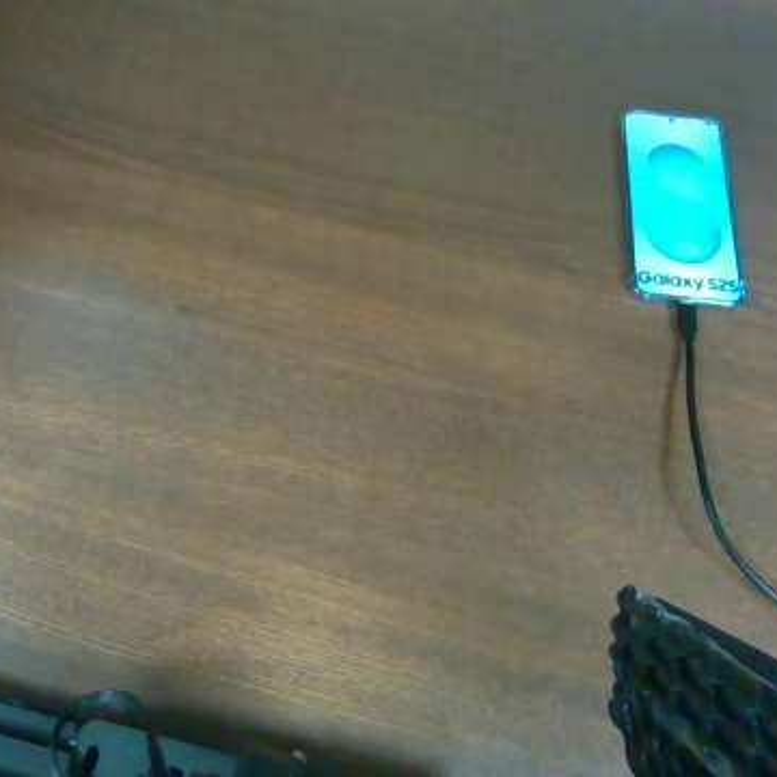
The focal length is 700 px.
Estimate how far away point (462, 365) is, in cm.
42.7
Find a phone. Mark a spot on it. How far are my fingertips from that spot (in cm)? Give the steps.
Where the fingertips would meet: pixel (284, 637), depth ≈ 9.5 cm
Phone: pixel (685, 249), depth ≈ 45.5 cm
Forward = object depth - fingertip depth = 45.5 - 9.5 = 36.0 cm
Right of the fingertips ≈ 25.9 cm
Down from the fingertips ≈ -12.5 cm
Distance = √(forward² + right² + down²) = √(36.0² + 25.9² + (-12.5)²) = 46.1 cm
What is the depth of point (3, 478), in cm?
39.1
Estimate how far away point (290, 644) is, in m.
0.370
